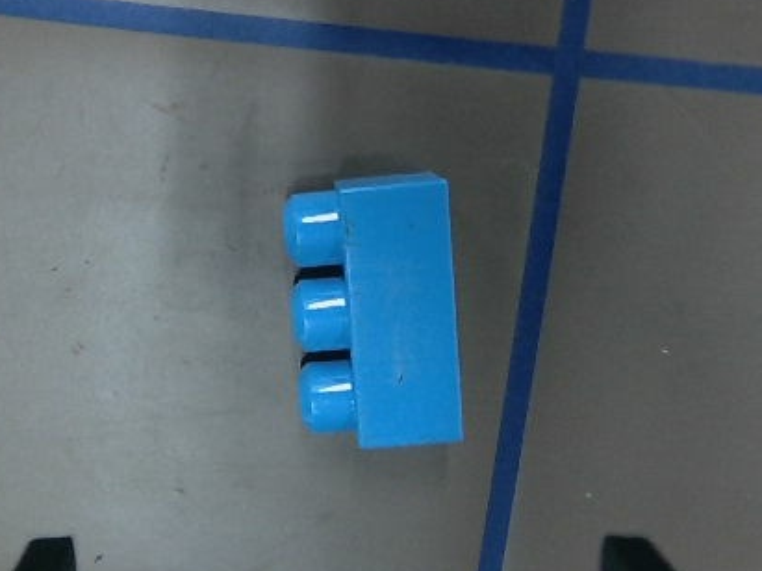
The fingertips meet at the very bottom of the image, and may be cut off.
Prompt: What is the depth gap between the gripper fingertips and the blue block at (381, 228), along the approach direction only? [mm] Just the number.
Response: 141

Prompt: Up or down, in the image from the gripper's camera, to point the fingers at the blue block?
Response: up

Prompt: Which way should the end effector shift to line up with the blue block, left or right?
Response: right

